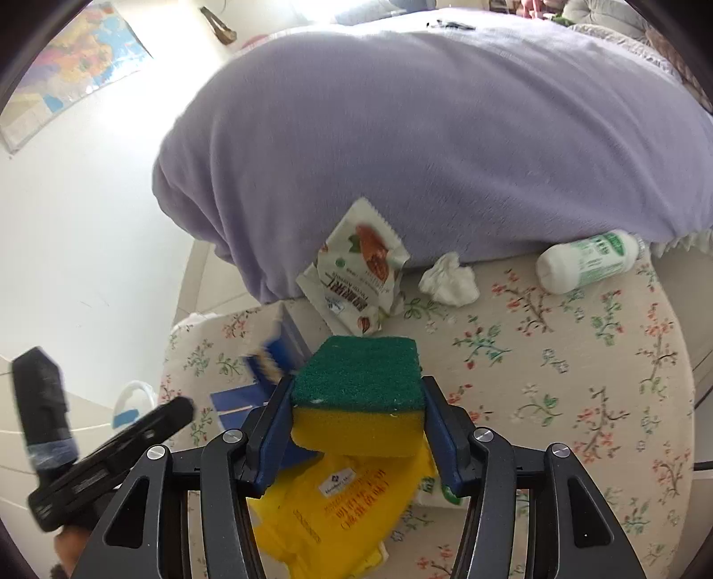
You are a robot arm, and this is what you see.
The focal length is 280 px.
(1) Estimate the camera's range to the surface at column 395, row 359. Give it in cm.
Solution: 13.4 cm.
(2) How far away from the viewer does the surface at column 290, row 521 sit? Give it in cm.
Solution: 11.2 cm.
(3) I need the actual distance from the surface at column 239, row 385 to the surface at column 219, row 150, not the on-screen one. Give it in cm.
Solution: 21.8 cm.
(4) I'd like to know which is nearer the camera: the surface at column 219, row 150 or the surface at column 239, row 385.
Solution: The surface at column 219, row 150.
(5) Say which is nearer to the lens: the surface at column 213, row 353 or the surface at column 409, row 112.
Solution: The surface at column 409, row 112.
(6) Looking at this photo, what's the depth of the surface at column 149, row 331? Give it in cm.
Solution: 65.7 cm.
